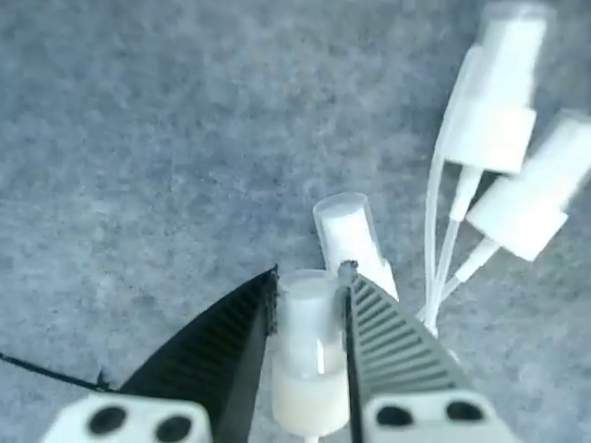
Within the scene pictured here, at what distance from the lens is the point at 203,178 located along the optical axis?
0.139 meters

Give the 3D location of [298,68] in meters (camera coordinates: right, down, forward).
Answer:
(0.001, -0.045, 0.123)

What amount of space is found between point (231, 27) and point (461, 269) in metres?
0.103

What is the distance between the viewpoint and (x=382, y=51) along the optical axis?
0.393ft

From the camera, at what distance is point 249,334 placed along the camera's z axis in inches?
4.11

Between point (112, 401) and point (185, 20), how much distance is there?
10.1 cm

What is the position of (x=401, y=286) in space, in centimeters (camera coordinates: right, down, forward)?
(3.8, 2.3, 15.0)

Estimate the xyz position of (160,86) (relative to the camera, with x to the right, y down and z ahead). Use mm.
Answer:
(-41, -42, 128)

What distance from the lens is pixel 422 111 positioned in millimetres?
126

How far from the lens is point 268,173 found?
136 mm

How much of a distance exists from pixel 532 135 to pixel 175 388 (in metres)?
0.120

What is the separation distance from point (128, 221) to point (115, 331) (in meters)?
0.050

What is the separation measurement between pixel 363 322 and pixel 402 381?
0.070 ft

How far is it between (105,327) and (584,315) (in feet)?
0.591

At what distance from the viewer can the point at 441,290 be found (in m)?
0.143

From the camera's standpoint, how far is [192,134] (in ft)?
0.437

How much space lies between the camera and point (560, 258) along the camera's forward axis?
14.2 cm

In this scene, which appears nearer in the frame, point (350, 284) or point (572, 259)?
point (350, 284)

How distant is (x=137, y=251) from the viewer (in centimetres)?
15.1

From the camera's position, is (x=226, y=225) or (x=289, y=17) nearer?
(x=289, y=17)

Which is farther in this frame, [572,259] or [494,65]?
[572,259]
